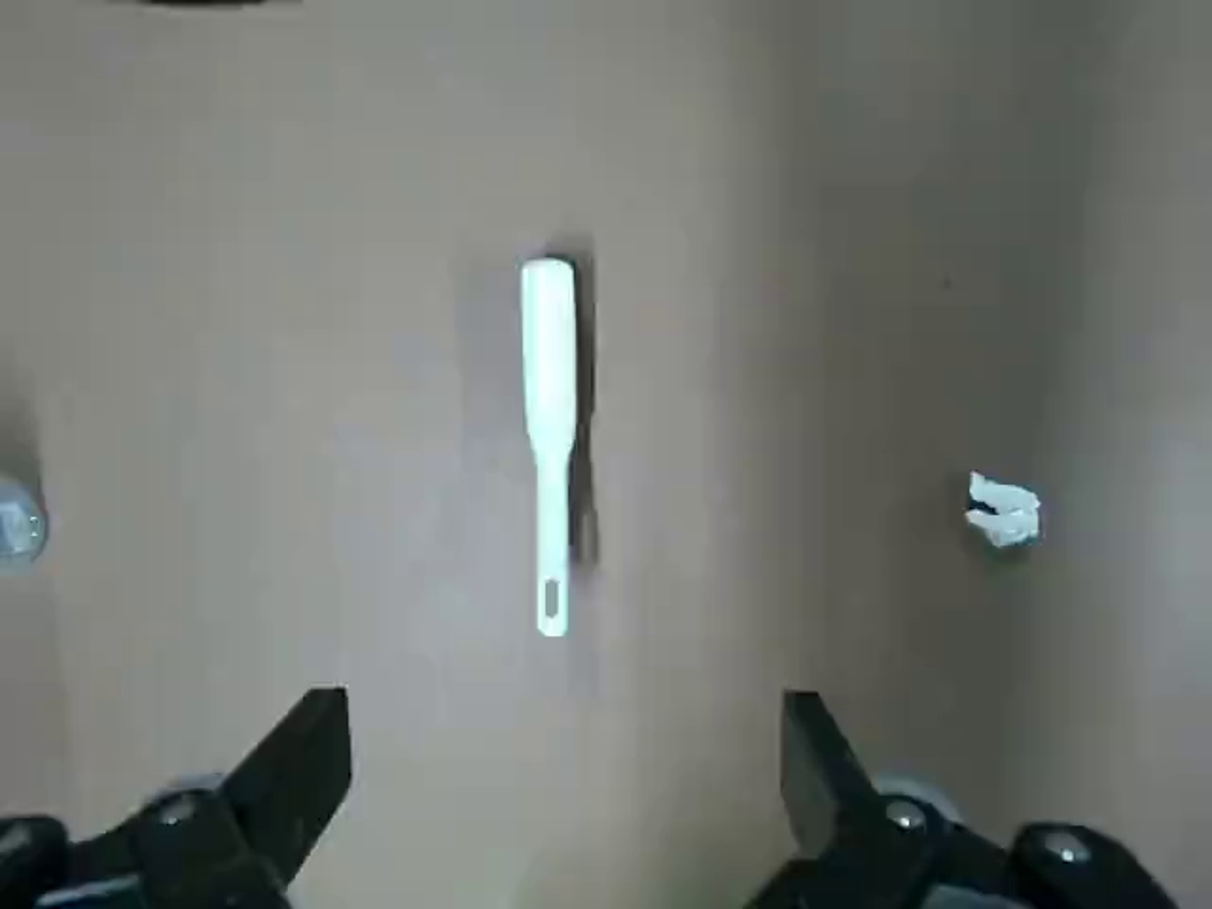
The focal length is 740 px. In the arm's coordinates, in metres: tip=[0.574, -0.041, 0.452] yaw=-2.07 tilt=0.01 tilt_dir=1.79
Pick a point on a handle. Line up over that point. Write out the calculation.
Handle: pixel (553, 478)
Going straight down, the gripper lands at: (613, 453)
Offset right in the image ≈ -0.046 m
Offset up in the image ≈ -0.017 m
Image right, in the arm's axes = (cos(yaw), sin(yaw)) = (cos(-2.07), sin(-2.07)) = (-0.479, -0.878)
Image up, in the arm's axes = (-sin(yaw), cos(yaw)) = (0.878, -0.479)
Move = offset right × image right + offset up × image up = -0.046 × (-0.479, -0.878) + (-0.017) × (0.878, -0.479) = (0.007, 0.049) m
Target = tip + move = (0.574, -0.041) + (0.007, 0.049) = (0.581, 0.008) m
Distance to move = √(0.007² + 0.049²) = 0.049 m
Lined up before the move (within 0.02 m)? 0.049 ≥ 0.02, so no
